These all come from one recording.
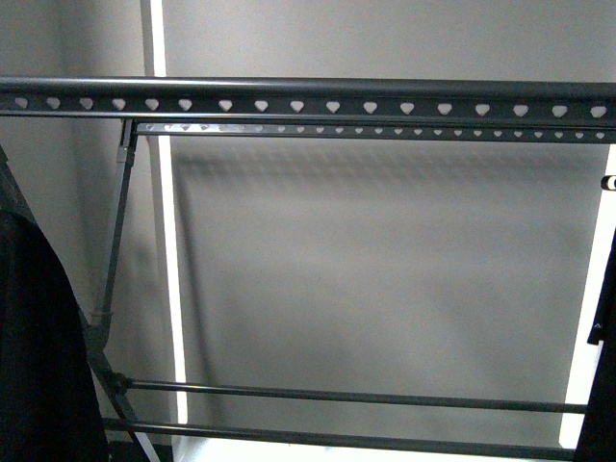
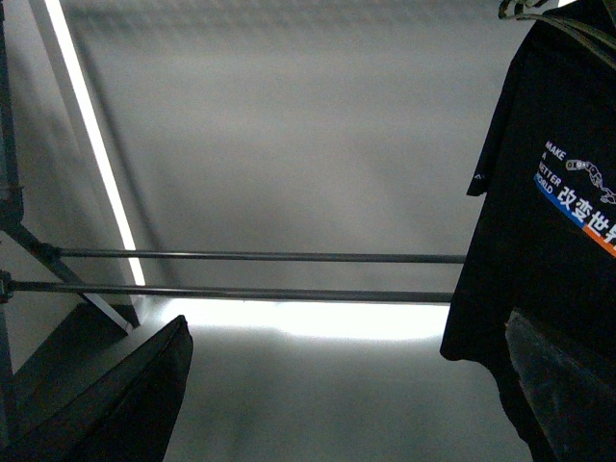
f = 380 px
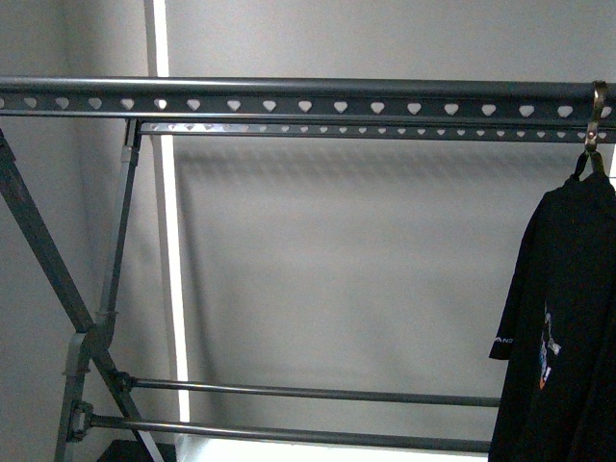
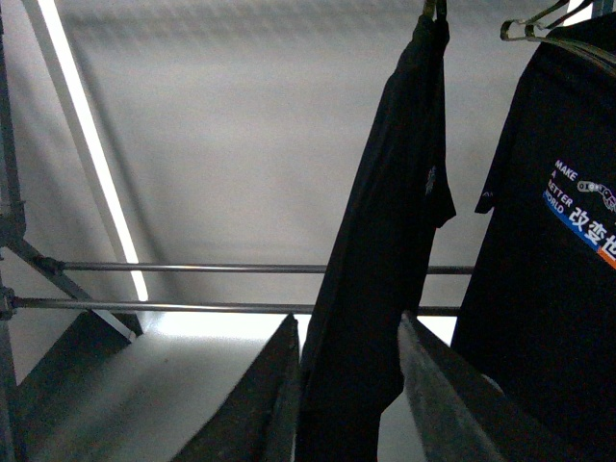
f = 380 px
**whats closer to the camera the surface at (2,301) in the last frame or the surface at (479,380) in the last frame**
the surface at (479,380) in the last frame

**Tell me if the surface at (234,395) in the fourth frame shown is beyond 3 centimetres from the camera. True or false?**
true

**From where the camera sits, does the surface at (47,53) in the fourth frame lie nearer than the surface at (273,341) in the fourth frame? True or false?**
false

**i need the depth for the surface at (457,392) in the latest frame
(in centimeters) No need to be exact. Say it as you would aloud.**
seven centimetres

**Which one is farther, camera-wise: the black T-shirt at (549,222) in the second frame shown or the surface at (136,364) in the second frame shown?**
the black T-shirt at (549,222) in the second frame shown

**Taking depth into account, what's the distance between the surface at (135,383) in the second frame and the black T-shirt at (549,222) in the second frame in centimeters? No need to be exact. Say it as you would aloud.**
seventy-three centimetres

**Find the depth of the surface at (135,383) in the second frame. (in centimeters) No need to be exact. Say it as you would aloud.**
seven centimetres

